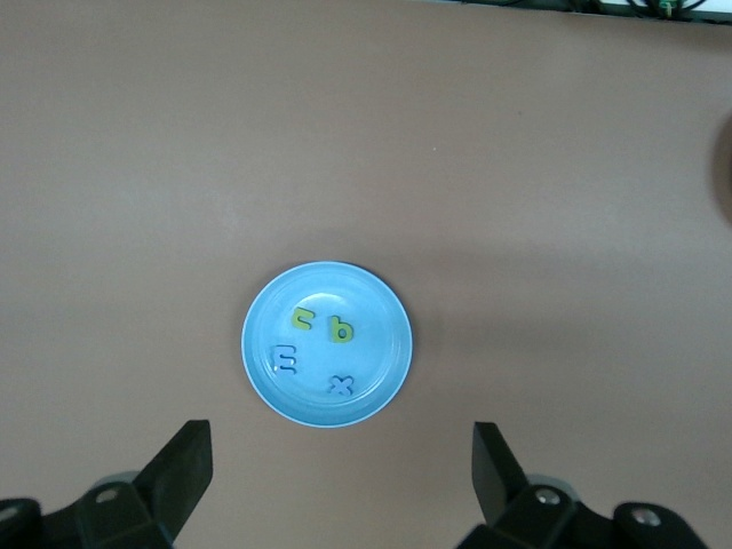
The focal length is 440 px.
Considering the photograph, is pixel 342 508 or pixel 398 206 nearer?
pixel 398 206

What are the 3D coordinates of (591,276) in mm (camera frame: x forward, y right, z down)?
(549, 277, -4)

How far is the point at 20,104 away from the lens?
50.5 cm

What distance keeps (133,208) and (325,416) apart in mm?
338

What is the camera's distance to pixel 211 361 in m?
0.543

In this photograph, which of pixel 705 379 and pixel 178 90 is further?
pixel 705 379

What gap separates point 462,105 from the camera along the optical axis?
523 millimetres

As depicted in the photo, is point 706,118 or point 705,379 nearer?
point 706,118

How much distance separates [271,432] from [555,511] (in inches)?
19.88

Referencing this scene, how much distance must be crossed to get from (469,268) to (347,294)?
15.3 cm

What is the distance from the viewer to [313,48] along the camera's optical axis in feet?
1.676

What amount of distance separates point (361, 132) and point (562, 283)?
1.006 ft

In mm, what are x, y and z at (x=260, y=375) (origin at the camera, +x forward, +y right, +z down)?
(531, -131, 115)

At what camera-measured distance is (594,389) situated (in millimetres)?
565

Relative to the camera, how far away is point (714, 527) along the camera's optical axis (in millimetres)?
591

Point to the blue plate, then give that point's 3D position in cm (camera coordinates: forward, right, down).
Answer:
(372, 302), at (53.6, 0.3, 2.8)

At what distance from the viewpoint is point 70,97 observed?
50.6cm

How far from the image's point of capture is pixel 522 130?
20.81 inches
